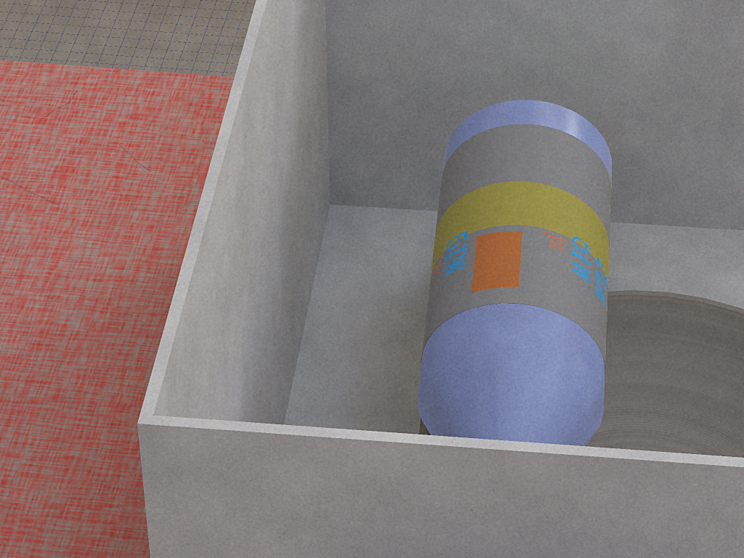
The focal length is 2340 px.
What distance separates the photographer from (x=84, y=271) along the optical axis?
1.11 meters

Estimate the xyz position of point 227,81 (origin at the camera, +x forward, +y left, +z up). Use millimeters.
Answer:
(1236, 76, 104)

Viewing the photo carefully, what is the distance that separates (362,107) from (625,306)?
176 millimetres

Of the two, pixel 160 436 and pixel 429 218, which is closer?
pixel 160 436

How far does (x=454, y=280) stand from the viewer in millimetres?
882

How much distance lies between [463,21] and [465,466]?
40.9cm

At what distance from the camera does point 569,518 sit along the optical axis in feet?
2.33

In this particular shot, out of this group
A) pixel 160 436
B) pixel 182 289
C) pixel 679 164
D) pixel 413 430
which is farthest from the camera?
pixel 679 164

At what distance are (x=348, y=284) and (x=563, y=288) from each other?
0.24 m

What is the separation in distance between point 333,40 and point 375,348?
146 millimetres

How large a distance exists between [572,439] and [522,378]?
3.1cm

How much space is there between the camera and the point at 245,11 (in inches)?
108.61

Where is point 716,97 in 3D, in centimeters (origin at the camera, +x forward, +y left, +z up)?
(108.2, -16.0, 8.4)

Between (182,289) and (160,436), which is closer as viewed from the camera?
(160,436)

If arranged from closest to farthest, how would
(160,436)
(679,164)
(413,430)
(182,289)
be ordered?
(160,436) → (182,289) → (413,430) → (679,164)

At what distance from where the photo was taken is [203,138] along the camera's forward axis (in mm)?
1196

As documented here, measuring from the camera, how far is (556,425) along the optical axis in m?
0.84

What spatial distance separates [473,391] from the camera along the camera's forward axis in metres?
0.84

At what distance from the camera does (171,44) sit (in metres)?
2.71

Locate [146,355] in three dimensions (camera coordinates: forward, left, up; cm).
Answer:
(106.5, 10.3, -3.5)

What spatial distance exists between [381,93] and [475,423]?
11.74 inches

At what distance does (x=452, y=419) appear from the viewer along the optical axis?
849 mm
